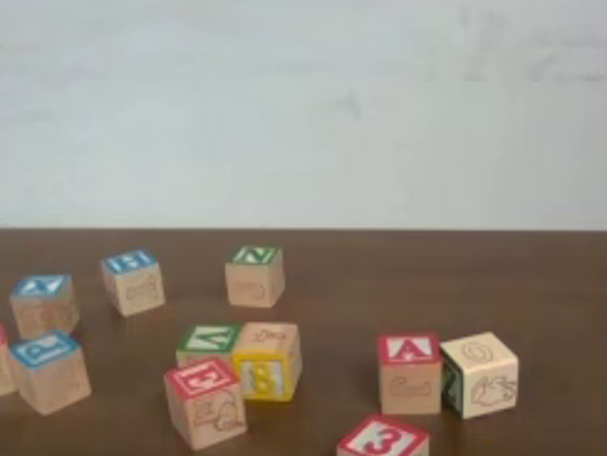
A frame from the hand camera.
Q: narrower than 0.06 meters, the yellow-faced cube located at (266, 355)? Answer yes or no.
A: yes
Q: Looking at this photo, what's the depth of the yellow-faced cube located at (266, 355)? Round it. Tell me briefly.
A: Depth: 0.42 meters.
